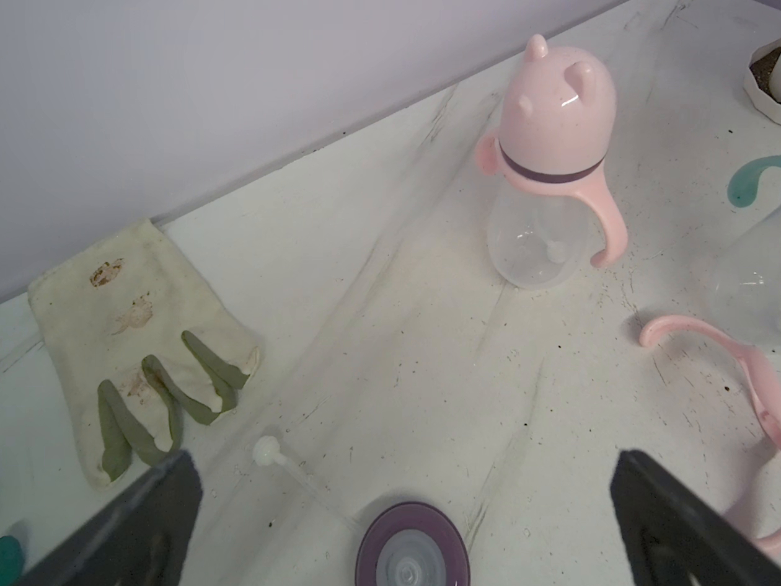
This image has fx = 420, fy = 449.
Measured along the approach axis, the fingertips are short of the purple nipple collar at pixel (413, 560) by 0.07 m.
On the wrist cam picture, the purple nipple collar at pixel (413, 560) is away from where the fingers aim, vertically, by 0.17 m down.
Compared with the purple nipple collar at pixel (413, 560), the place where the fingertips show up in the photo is higher.
